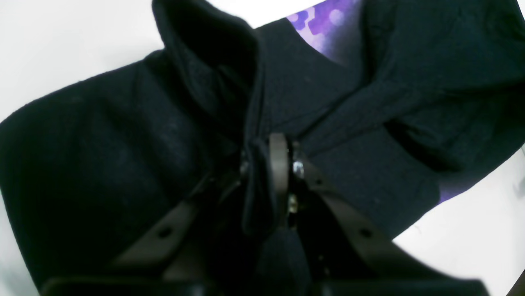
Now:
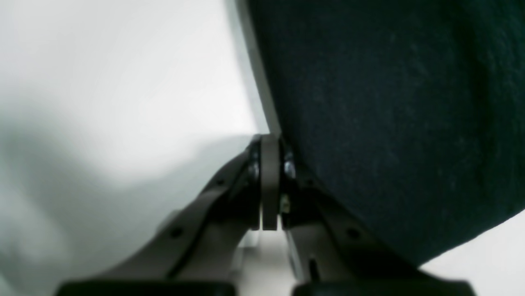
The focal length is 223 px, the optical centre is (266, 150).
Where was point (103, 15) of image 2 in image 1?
out of view
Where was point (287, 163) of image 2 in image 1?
on the gripper
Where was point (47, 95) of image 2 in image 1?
out of view
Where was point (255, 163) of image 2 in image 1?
on the gripper
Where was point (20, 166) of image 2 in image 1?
out of view
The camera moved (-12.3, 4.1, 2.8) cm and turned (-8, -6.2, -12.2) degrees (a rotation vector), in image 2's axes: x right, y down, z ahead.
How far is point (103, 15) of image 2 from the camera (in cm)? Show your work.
Same point in image 1: out of view, so can't triangulate
Depth ~ 11.6 cm
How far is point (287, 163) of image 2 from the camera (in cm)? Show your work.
Same point in image 1: it moves with the camera, so can't triangulate
Depth ~ 9.6 cm
